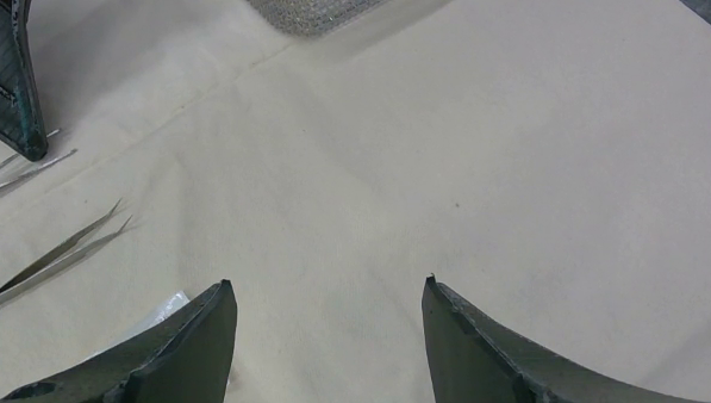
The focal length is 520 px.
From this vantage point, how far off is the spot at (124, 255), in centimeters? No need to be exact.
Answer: about 29cm
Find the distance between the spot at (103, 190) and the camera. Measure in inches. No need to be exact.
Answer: about 12in
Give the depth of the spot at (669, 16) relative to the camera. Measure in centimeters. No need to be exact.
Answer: about 38cm
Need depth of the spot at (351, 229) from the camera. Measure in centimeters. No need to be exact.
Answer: about 30cm
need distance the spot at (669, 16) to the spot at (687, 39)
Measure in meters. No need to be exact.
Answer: about 0.02m
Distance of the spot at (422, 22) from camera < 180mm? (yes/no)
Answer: no
